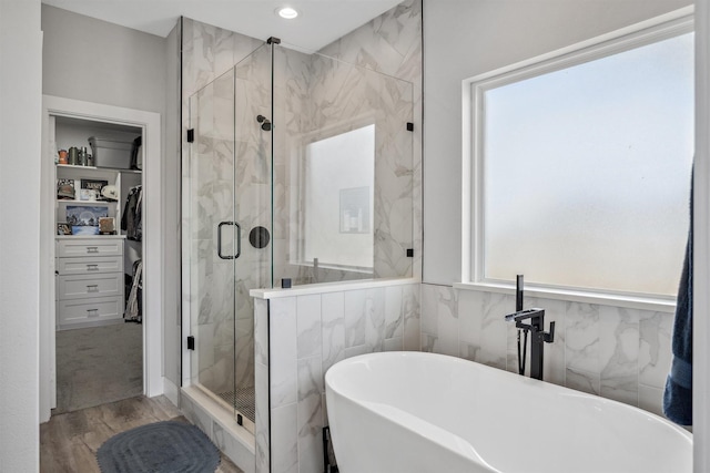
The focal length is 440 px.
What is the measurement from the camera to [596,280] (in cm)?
196

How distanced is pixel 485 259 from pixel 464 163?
0.54 meters

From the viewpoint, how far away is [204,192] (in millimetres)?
2932

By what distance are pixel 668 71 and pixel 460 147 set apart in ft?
3.13

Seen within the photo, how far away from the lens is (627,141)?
6.12 feet

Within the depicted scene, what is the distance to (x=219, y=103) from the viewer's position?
2.74m

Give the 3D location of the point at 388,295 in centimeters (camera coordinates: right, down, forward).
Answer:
(19, 33, 249)

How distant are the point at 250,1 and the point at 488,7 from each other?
1.46 m

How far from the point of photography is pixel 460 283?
7.87 ft

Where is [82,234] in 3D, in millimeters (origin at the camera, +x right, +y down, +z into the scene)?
(-3374, -27, 5484)

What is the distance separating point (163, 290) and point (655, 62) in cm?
326

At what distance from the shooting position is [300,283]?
7.25ft

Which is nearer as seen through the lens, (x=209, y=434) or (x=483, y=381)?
(x=483, y=381)

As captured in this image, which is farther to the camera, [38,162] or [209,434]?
[209,434]

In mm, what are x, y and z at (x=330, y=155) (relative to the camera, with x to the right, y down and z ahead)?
(-138, -448, 2449)

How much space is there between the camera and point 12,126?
1.81 metres

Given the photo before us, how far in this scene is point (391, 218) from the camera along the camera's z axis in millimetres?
2656

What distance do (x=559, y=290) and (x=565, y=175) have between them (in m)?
0.54

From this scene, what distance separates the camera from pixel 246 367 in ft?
8.16

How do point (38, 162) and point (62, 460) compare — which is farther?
point (62, 460)

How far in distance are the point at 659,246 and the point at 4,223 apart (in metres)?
2.63
